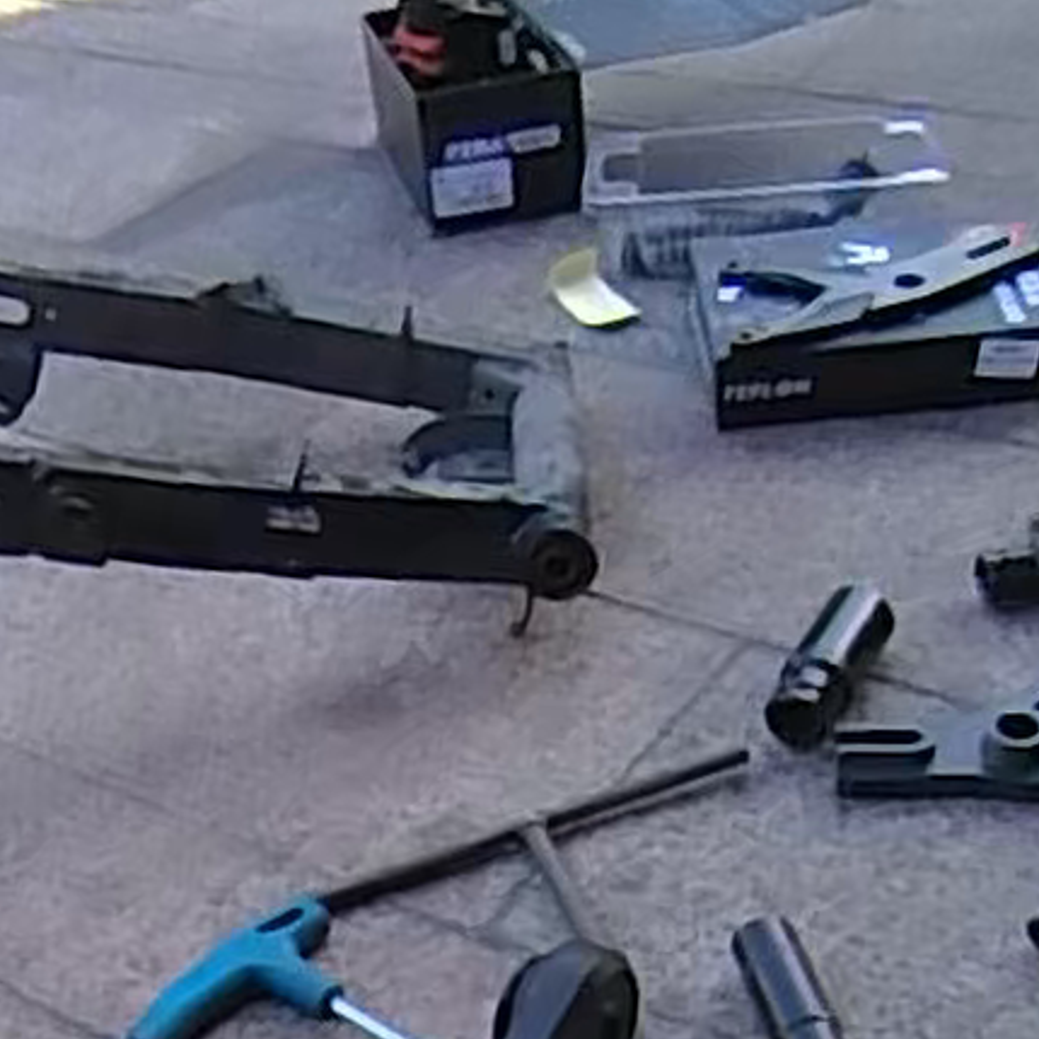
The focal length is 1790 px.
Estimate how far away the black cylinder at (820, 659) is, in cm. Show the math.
Edge pixels: (873, 587), (781, 745)
True size ≈ 7.2 cm
Size in the image = √((873 - 781)² + (745 - 587)²) = 183 px
Distance = focal length × true size / size in the image = 1790 × 7.2 / 183 = 70.4 cm
